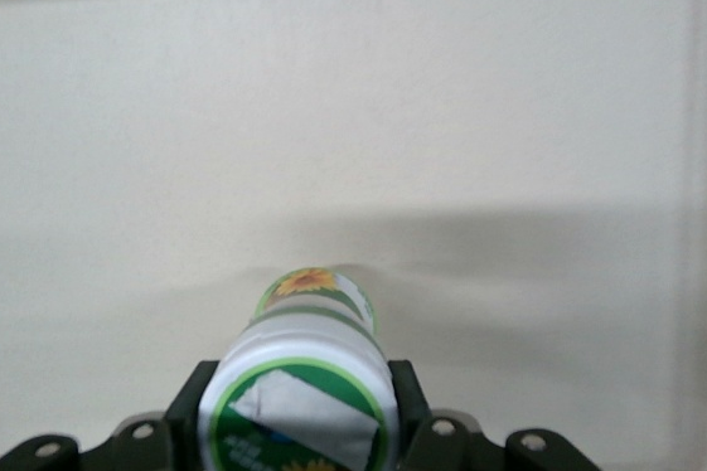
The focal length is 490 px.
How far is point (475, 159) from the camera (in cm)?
22.4
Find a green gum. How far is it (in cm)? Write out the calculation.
Position in the image: (300, 407)
Endpoints: (206, 390), (393, 390)
Size in pixels = 393 − 206 = 187 px
Actual size ≈ 4.7 cm
Depth = focal length × actual size / size in pixels = 490 × 4.7 / 187 = 12.3 cm
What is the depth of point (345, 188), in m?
0.23
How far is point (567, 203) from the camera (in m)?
0.23
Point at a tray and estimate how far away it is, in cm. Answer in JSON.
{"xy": [497, 97], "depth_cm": 22.0}
